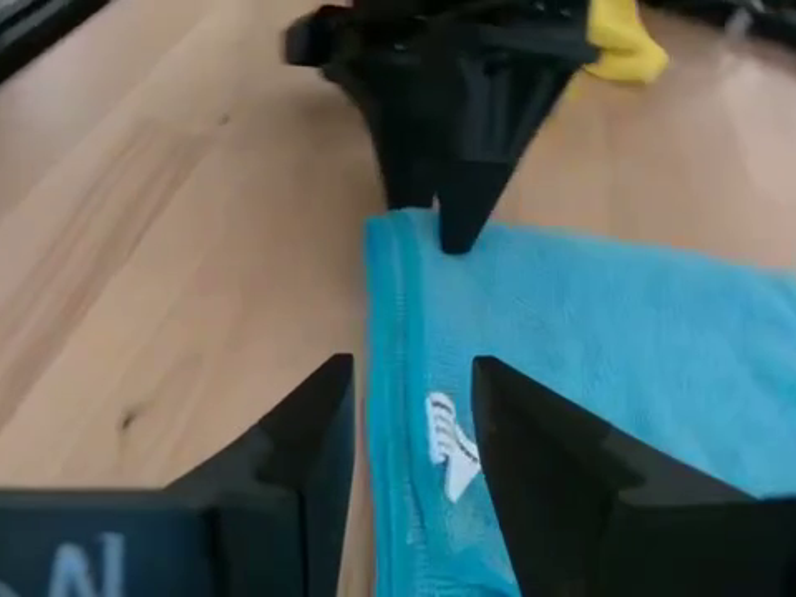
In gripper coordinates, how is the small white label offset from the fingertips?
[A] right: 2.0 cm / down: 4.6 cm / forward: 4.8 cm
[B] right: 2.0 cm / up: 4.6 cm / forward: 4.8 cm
[A]

